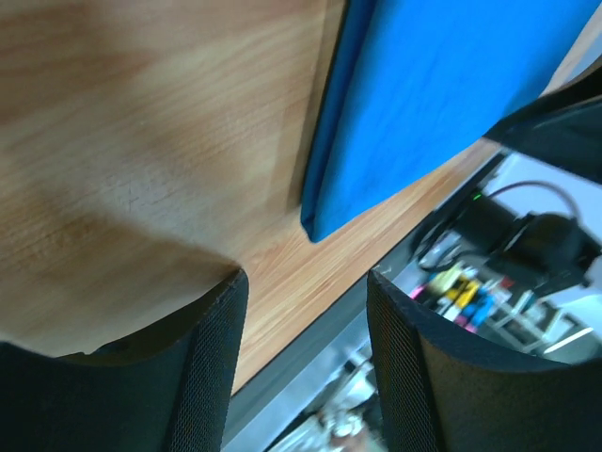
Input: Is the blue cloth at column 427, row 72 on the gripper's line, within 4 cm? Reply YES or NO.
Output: NO.
